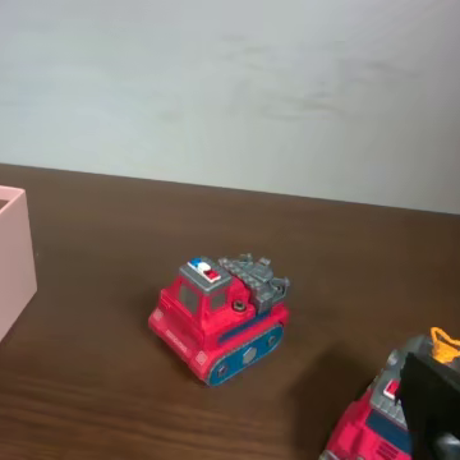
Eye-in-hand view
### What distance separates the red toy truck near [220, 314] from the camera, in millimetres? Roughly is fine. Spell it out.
two hundred eighty-nine millimetres

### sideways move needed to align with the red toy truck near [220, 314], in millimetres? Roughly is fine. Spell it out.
right twenty-nine millimetres

